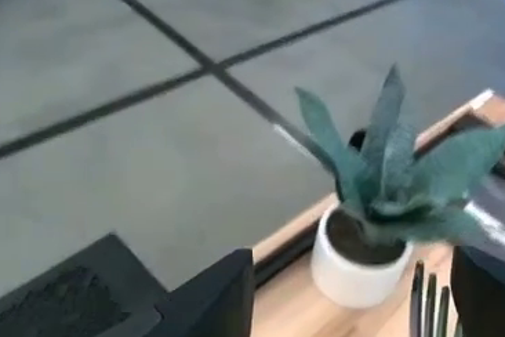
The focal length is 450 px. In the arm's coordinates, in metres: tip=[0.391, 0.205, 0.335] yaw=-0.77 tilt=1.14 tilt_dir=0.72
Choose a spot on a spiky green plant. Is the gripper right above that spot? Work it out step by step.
Spiky green plant: at (393, 174)
Going straight down, the gripper lands: below the picture
Gap right in the picture ≈ 0.091 m
Gap up in the picture ≈ 0.228 m
Picture right, in the arm's axes = (cos(yaw), sin(yaw)) = (cos(-0.77), sin(-0.77)) = (0.718, -0.696)
Picture up, in the arm's axes = (-sin(yaw), cos(yaw)) = (0.696, 0.718)
Move = gap right * picture right + gap up * picture up = 0.091 * (0.718, -0.696) + 0.228 * (0.696, 0.718) = (0.224, 0.100) m
Goal = tip + move = (0.391, 0.205) + (0.224, 0.100) = (0.615, 0.305) m
Distance to move = sqrt(0.224^2 + 0.100^2) = 0.245 m
Lined up (within 0.02 m)? 0.245 >= 0.02, so no
